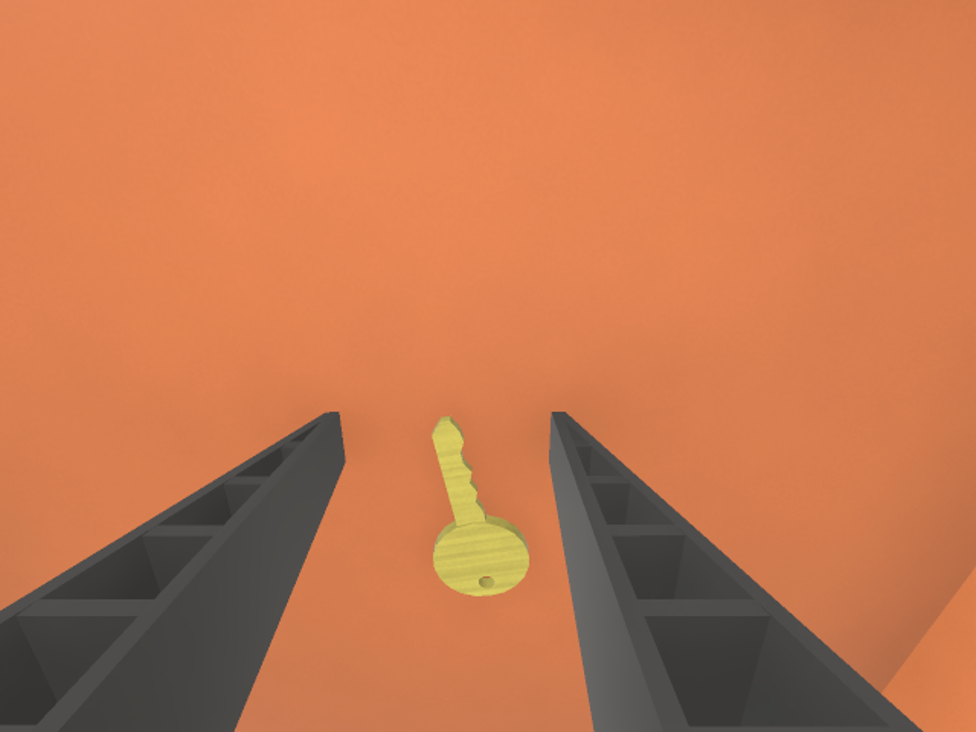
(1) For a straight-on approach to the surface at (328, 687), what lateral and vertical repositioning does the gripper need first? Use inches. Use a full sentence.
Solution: Lining the jaws up with the surface at (328, 687) requires a translation of 1.5in left and 3.4in down.
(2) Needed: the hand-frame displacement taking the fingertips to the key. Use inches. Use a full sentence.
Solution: Measured from the fingertips in the gripper frame, the key lies 0.2in right, 1.0in down and 0.0in back.
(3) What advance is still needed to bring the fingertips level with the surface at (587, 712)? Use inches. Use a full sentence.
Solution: In the gripper's forward direction, the gap from the tips to the surface at (587, 712) measures 0.2in.
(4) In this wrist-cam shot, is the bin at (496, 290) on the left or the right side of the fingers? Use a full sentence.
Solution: The lateral correction needed for the bin is to the right.
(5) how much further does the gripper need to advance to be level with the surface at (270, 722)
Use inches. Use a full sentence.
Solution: Moving straight along its axis, the tool tip reaches the level of the surface at (270, 722) after 0.2in.
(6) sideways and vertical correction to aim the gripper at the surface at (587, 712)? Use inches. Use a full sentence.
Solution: For the TCP to aim directly at the surface at (587, 712), the required in-plane correction is 1.5in right and 3.8in down.
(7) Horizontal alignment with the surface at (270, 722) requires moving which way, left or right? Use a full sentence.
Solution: To center on the surface at (270, 722), the arm must translate left.
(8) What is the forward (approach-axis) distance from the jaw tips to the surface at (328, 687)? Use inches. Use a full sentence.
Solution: The fingertips would draw level with the surface at (328, 687) after a forward move of 0.2in.
